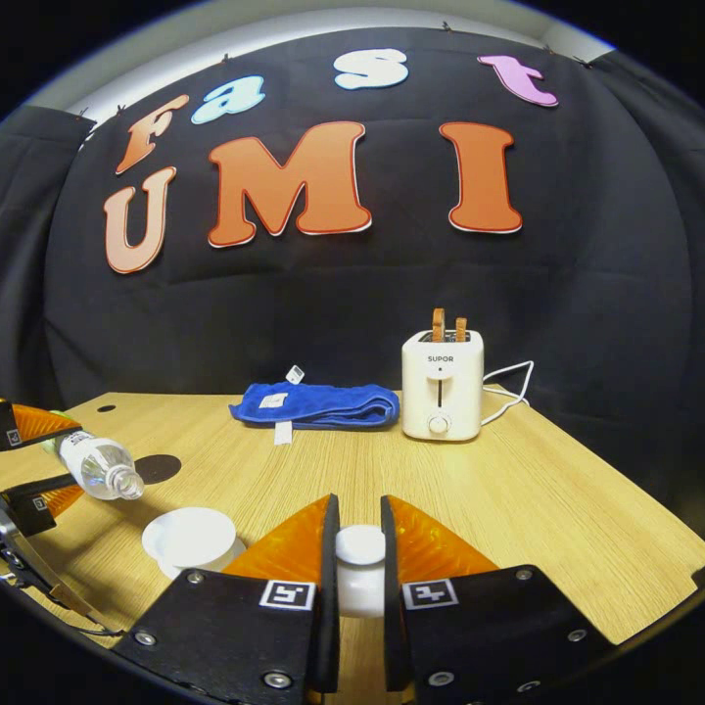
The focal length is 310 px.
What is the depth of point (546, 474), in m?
0.311
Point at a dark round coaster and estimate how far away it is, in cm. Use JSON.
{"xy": [158, 468], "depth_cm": 38.0}
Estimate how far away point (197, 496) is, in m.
0.323
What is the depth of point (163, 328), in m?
0.688
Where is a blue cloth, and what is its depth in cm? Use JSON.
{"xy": [315, 405], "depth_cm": 56.9}
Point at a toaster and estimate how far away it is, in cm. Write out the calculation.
Position in the image: (442, 385)
Opposite edges: (402, 374), (483, 376)
Size in the image = sqrt((483 - 402)**2 + (376 - 374)**2) = 81 px
Real size ~ 11.8 cm
Depth = focal length * real size / size in the image = 310 * 11.8 / 81 = 45.2 cm
